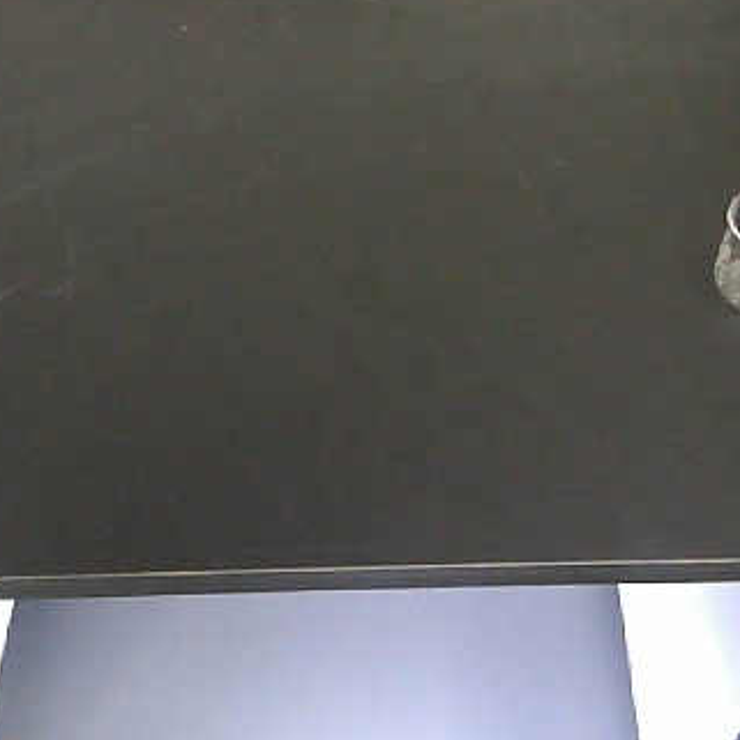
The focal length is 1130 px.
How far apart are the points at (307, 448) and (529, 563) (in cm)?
12.8
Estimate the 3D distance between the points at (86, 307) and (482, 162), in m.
0.26
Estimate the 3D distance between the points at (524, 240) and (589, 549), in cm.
20.0
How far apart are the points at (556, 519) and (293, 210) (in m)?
0.25
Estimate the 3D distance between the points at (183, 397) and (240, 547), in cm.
9.5
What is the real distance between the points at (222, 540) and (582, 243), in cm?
27.1
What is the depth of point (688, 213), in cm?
69.1
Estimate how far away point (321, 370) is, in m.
0.62
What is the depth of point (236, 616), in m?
1.32
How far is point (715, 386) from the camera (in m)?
0.61
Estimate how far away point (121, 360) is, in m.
0.62
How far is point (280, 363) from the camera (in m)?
0.62
